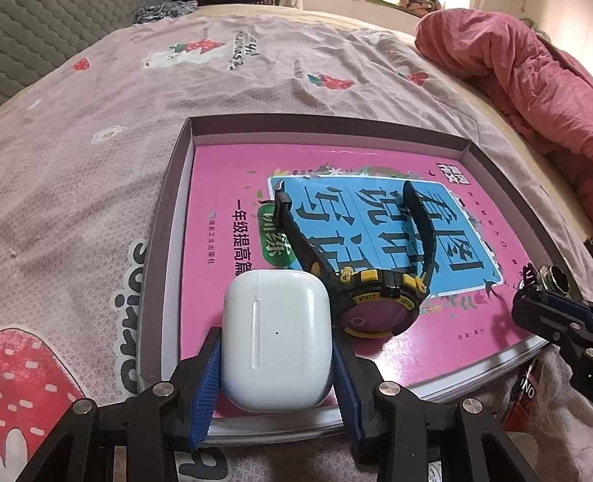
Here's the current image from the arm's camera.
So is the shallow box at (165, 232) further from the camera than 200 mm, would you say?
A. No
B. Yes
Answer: A
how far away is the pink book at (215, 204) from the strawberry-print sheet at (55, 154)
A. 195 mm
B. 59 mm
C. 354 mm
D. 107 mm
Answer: A
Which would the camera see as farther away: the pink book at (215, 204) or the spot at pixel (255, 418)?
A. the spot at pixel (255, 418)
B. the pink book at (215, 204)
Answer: B
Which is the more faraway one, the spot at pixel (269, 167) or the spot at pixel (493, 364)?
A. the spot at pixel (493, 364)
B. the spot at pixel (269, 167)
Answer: B
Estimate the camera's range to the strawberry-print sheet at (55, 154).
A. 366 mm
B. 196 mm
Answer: B
